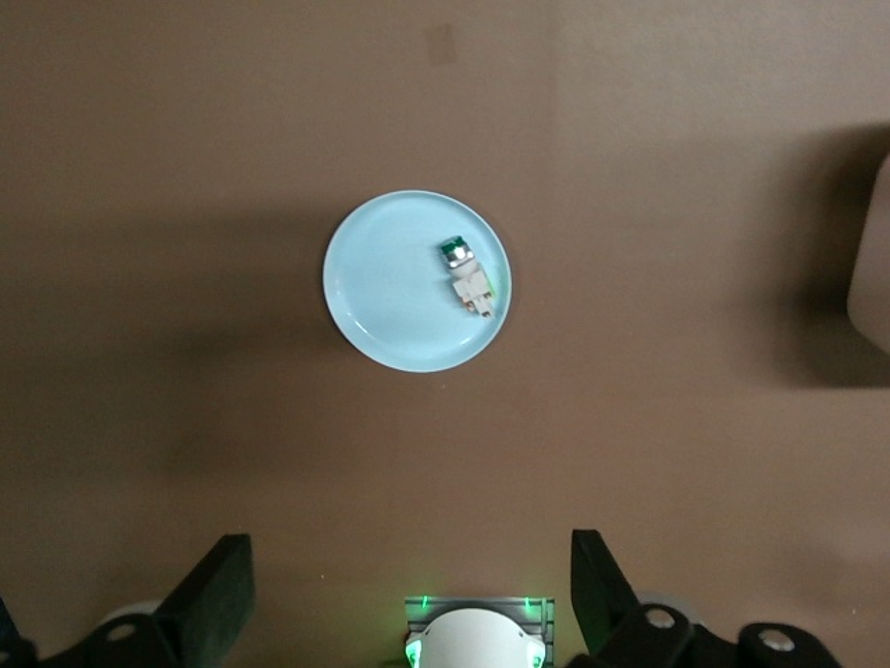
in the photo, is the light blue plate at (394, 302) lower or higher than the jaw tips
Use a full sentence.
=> The light blue plate at (394, 302) is higher in the photo.
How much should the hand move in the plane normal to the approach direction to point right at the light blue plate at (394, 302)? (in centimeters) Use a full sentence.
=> The in-plane displacement from the gripper axis to the light blue plate at (394, 302) amounts to 4.7 centimeters left and 6.6 centimeters up.
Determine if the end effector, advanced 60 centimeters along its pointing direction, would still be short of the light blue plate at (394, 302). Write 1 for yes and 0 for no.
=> 0
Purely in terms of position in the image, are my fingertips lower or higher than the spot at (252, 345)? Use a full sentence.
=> The fingertips are lower in the image.
